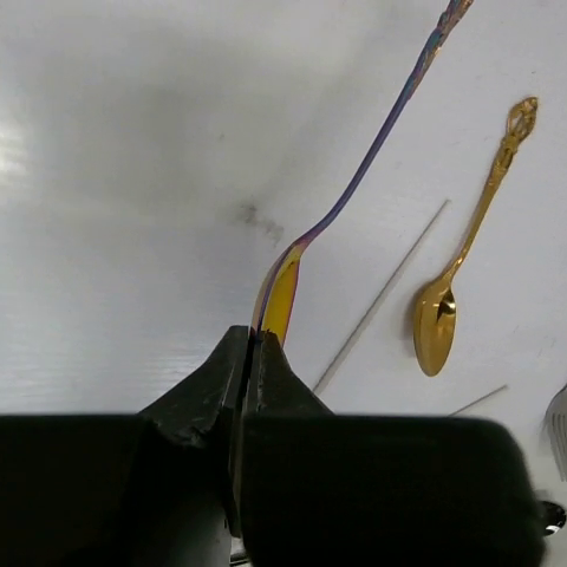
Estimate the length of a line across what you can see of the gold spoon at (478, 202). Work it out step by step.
Actual size ≈ 14.9 cm
Edge pixels: (419, 362), (515, 105)
Size in pixels = sqrt((515 - 419)^2 + (362 - 105)^2) = 274 px
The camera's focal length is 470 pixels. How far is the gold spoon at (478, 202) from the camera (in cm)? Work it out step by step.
Depth = focal length * actual size / size in pixels = 470 * 14.9 / 274 = 25.6 cm
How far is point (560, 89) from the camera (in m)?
0.258
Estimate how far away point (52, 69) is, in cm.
16.0
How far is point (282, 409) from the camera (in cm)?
8.3
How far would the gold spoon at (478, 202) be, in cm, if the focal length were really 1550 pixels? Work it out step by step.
Depth = focal length * actual size / size in pixels = 1550 * 14.9 / 274 = 84.3 cm
